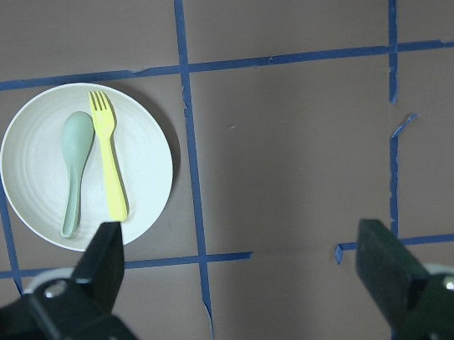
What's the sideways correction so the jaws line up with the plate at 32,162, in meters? left by 0.230 metres
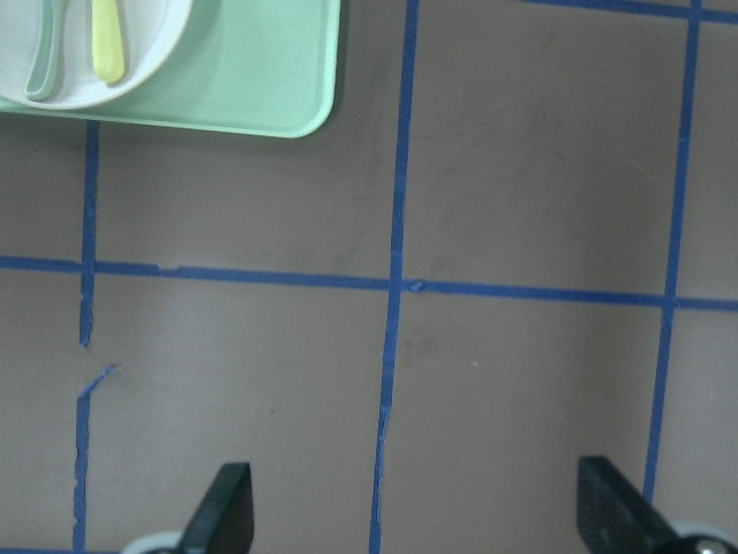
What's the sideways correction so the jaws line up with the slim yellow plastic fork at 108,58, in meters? left by 0.211 metres
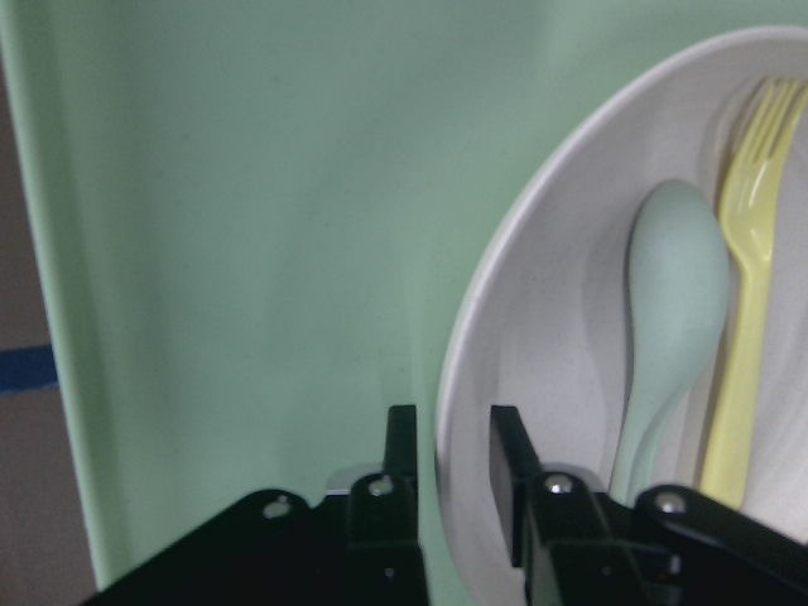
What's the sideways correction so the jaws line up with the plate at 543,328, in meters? right by 0.025 metres
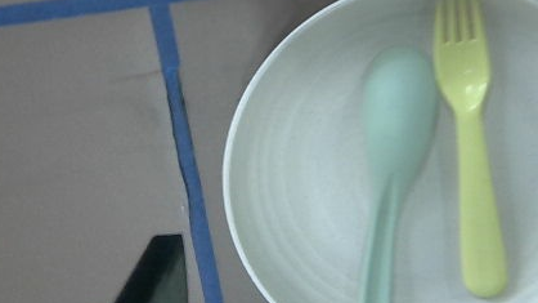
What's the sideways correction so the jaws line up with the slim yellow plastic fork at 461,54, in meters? right by 0.050 metres
